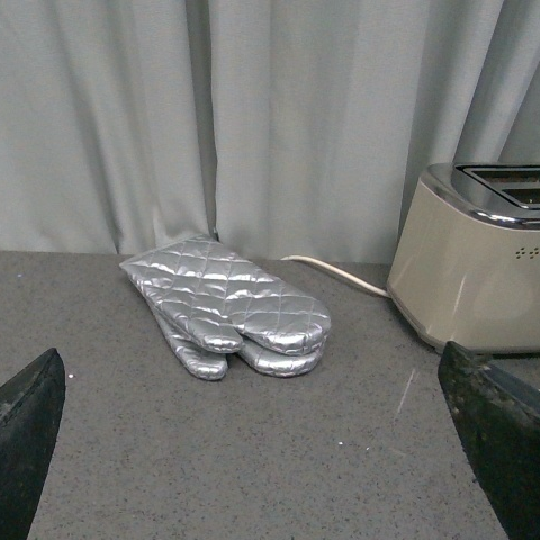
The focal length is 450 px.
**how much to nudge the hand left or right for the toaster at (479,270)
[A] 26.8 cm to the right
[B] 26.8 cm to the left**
[A]

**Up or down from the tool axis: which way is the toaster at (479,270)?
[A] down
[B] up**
[A]

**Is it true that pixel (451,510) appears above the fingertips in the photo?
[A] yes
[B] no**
[B]

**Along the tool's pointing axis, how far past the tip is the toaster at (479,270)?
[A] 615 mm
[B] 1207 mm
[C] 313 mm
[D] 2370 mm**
[C]

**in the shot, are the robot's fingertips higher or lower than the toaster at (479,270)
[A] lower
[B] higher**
[A]

